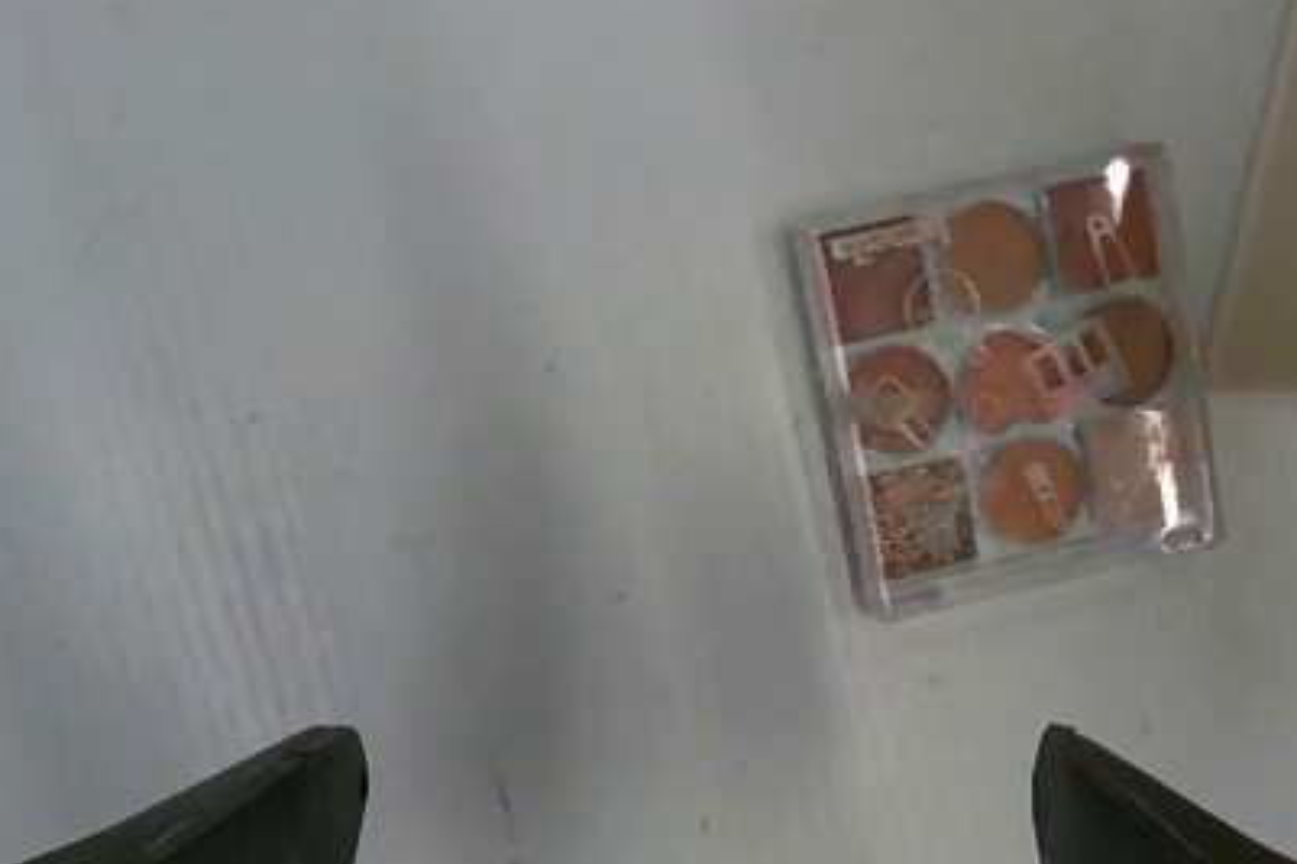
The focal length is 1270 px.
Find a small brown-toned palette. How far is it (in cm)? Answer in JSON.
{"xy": [1010, 380], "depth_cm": 22.1}
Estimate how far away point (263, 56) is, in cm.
20.1
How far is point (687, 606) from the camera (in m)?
0.22
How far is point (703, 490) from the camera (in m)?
0.22
